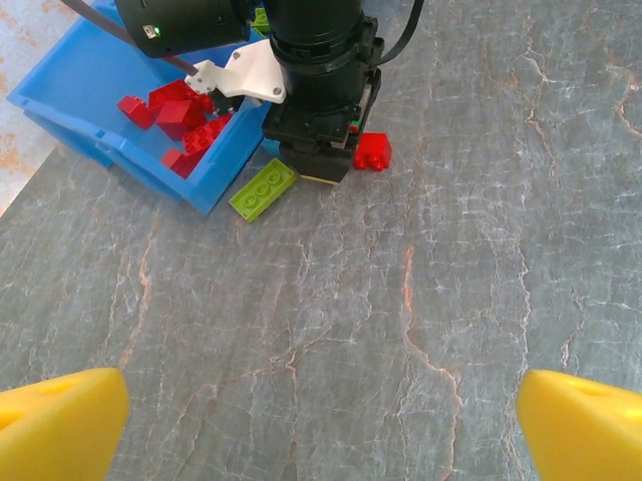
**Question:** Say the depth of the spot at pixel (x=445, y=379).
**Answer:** approx. 274 mm

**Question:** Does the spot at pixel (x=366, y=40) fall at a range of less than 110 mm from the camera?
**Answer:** no

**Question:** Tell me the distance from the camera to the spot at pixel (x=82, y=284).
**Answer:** approx. 417 mm

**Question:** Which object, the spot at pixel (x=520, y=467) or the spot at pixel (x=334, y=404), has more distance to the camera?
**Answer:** the spot at pixel (x=334, y=404)

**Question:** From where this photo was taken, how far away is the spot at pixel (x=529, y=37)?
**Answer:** approx. 376 mm

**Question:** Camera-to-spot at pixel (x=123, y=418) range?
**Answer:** approx. 94 mm

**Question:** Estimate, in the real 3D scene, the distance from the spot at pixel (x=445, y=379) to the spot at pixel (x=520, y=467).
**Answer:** approx. 65 mm

